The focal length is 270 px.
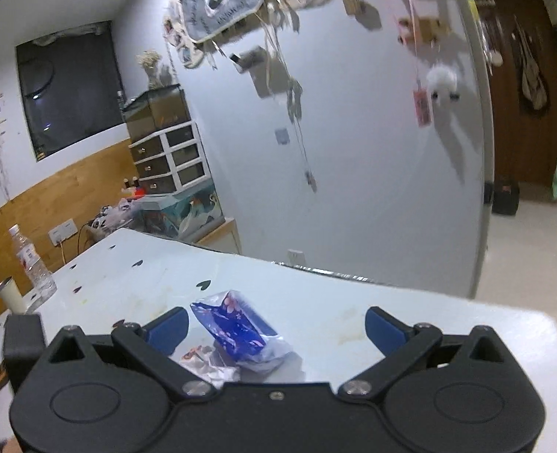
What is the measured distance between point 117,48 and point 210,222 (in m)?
1.37

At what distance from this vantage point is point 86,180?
49.27 inches

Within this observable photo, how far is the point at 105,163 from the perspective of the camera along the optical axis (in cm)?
133.4

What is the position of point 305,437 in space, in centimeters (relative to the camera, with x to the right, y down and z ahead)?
(0.5, 3.8, 3.9)

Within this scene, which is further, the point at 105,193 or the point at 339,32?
the point at 105,193

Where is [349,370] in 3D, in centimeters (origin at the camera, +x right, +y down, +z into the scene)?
(7.1, 14.3, 24.0)

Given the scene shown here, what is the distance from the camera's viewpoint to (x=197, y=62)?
39.48 inches

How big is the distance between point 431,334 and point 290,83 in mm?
910

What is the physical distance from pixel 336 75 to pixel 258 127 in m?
0.38

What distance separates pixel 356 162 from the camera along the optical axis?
834mm

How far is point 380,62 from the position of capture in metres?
0.62

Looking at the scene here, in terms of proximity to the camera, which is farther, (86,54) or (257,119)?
(86,54)

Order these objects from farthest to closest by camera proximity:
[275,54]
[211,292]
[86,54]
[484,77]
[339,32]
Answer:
1. [86,54]
2. [275,54]
3. [339,32]
4. [484,77]
5. [211,292]

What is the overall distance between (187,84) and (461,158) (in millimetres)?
1139

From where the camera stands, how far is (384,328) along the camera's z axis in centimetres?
10.5

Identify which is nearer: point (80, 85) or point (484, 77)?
point (484, 77)

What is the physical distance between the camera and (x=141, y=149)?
3.798 feet

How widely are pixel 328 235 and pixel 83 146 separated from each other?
1.41m

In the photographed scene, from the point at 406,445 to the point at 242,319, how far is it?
0.909 ft

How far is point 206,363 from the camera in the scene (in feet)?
0.82

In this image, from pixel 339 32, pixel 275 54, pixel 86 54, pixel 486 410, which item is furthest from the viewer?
pixel 86 54

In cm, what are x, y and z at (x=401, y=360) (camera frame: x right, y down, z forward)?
(3.4, 3.7, 6.4)

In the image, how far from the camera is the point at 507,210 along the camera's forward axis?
1.58 m
